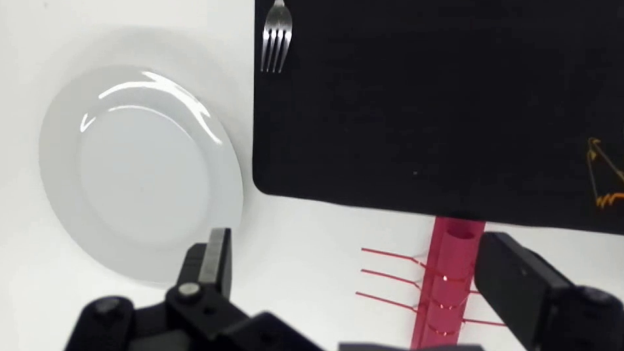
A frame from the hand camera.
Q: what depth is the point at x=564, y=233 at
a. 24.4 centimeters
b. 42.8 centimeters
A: b
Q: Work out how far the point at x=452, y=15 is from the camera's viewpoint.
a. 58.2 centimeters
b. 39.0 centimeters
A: b
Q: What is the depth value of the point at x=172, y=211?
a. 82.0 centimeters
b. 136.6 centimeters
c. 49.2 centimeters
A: c
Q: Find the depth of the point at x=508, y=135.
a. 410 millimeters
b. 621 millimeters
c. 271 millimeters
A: a
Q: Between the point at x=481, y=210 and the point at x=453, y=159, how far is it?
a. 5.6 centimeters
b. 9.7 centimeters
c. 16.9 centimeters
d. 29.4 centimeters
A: a
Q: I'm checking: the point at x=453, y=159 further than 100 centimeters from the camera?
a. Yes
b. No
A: b
